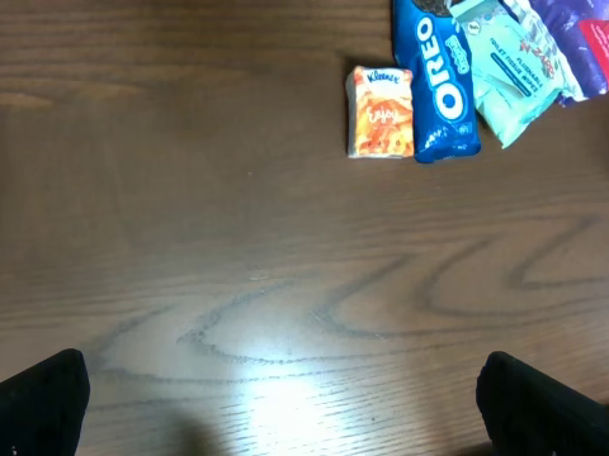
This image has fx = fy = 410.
Prompt: how wide is the orange packet seen at 377,86, more than 0.97 inches? Reply YES or NO.
Response: YES

Prompt: I want to know how far the mint-green packet seen at 519,80 is from the camera.
Response: Its depth is about 13.6 inches.

Prompt: Estimate, in the real 3D scene, the distance from the mint-green packet seen at 519,80 to the orange packet seen at 377,86.
Response: My estimate is 4.9 inches.

